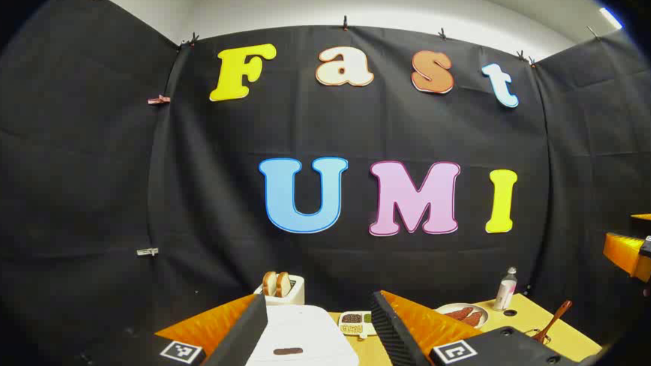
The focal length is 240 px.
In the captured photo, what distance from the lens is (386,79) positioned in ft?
2.98

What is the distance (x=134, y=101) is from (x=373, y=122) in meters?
1.04

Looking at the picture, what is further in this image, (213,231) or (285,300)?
(213,231)

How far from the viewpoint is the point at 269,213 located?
0.91 m

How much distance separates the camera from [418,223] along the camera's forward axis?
2.868 ft

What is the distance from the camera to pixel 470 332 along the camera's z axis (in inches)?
2.93

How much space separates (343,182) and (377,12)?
1.07 meters

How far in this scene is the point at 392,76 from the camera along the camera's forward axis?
2.978 feet

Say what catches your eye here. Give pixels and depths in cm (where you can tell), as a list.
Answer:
- toaster (295, 294): 68.1 cm
- chopstick holder (539, 337)
- little snack dish (355, 322): 69.4 cm
- white rice cooker (298, 362)

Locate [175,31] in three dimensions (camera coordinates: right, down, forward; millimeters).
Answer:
(-854, -1012, 912)

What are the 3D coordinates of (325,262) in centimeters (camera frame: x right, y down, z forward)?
(0.1, 35.3, 88.7)

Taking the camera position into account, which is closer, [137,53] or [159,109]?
[137,53]

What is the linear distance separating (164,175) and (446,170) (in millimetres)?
1203

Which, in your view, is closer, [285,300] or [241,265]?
[285,300]

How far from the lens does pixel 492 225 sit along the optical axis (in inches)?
32.94

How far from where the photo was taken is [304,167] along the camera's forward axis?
0.92 m

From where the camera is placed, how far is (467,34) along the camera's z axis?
0.90 m

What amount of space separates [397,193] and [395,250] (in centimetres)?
24.8
